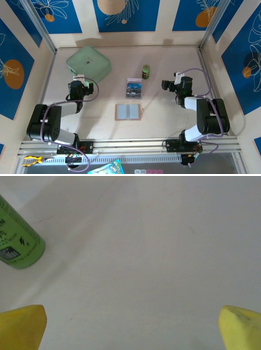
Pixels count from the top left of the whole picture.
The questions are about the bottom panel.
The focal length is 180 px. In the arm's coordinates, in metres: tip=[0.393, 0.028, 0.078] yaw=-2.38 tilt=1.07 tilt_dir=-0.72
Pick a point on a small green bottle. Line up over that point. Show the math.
Small green bottle: pixel (10, 239)
Spot straight below the gripper: (142, 334)
Gap right in the picture ≈ -0.126 m
Gap up in the picture ≈ 0.082 m
Picture right, in the arm's axes = (cos(yaw), sin(yaw)) = (cos(-2.38), sin(-2.38)) = (-0.724, -0.690)
Picture up, in the arm's axes = (-sin(yaw), cos(yaw)) = (0.690, -0.724)
Move = gap right * picture right + gap up * picture up = -0.126 * (-0.724, -0.690) + 0.082 * (0.690, -0.724) = (0.148, 0.028) m
Goal = tip + move = (0.393, 0.028) + (0.148, 0.028) = (0.541, 0.056) m
Distance to move = sqrt(0.148^2 + 0.028^2) = 0.151 m
Already lined up (within 0.02 m)? 0.151 >= 0.02, so no
